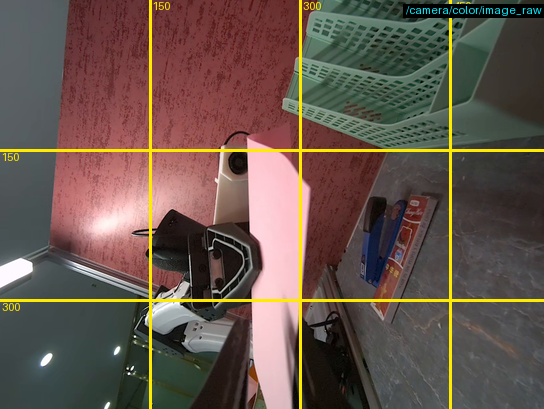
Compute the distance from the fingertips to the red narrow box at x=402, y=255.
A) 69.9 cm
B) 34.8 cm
B) 34.8 cm
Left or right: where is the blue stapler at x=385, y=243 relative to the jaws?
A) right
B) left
A) right
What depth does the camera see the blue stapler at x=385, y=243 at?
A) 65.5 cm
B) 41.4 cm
B) 41.4 cm
